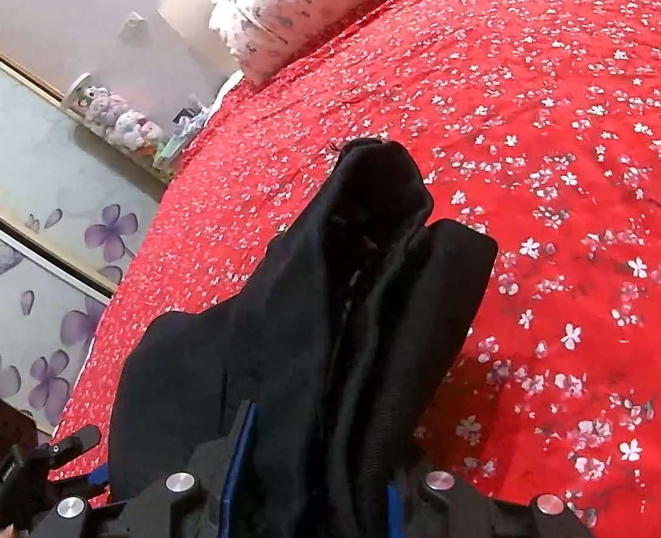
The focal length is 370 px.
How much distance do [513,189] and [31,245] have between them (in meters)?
2.046

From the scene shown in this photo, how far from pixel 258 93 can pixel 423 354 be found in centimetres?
103.3

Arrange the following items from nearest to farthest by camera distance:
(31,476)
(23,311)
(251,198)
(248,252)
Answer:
1. (31,476)
2. (248,252)
3. (251,198)
4. (23,311)

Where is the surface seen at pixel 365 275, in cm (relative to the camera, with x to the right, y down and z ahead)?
(1.2, 0.2, 12.3)

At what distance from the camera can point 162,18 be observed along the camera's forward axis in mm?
1432

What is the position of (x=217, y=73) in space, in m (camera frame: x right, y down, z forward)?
(-0.559, -1.027, 1.682)

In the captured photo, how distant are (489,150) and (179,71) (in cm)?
196.3

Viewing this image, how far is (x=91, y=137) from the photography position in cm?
187.2

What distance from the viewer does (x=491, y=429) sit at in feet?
0.430

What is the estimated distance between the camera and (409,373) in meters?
0.103

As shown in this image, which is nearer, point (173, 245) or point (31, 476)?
point (31, 476)

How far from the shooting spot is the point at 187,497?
0.220 ft

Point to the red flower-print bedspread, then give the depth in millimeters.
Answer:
(614, 165), 153 millimeters

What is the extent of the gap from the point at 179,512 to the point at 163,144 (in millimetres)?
2208

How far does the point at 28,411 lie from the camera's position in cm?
120.3

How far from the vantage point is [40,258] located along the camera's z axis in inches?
58.31

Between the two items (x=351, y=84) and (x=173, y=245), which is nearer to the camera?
(x=351, y=84)

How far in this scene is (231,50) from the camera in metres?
0.916
